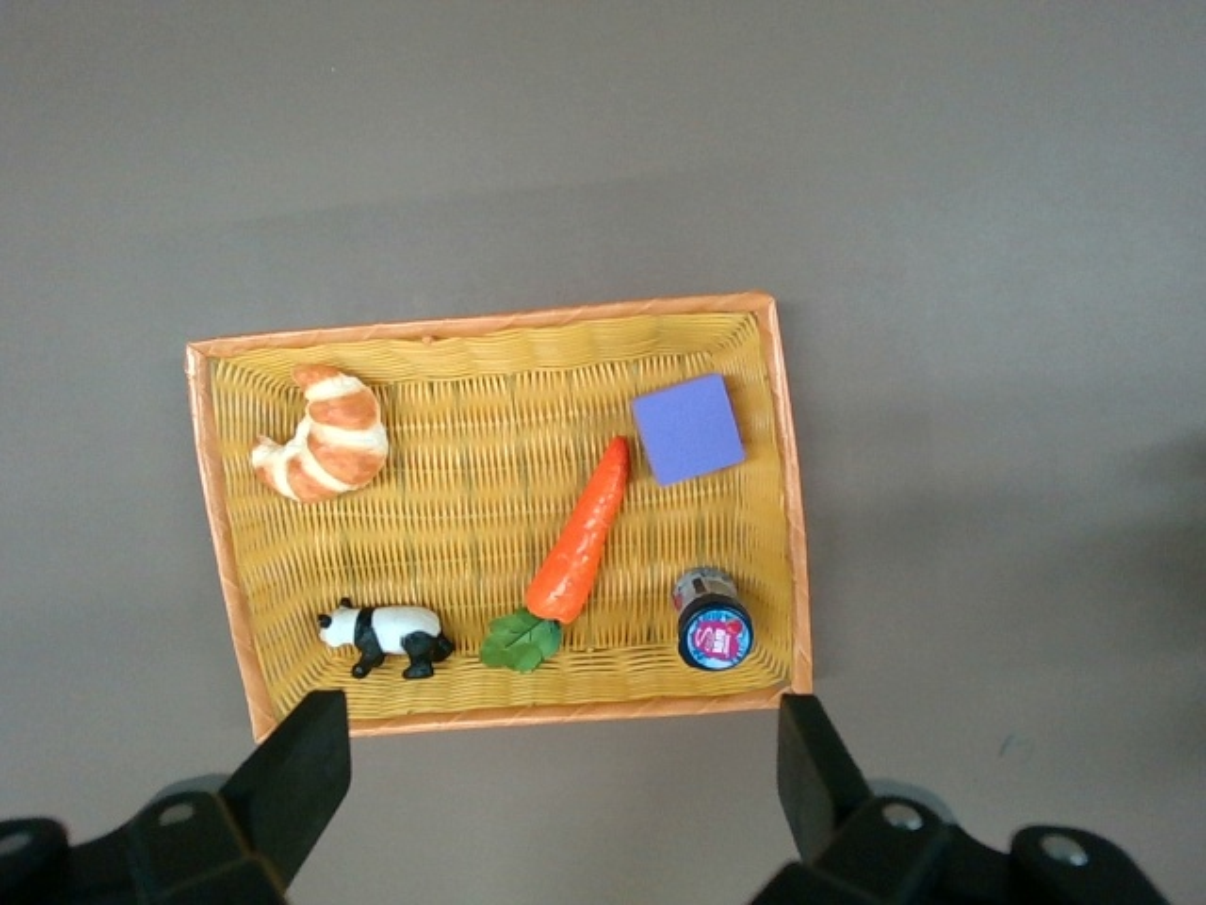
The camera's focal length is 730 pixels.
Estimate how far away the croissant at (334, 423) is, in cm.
52.1
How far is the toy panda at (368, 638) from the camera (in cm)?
52.7
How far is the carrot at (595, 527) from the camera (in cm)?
52.3
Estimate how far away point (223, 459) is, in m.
0.501
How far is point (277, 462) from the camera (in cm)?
51.2
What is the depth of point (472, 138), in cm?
52.9
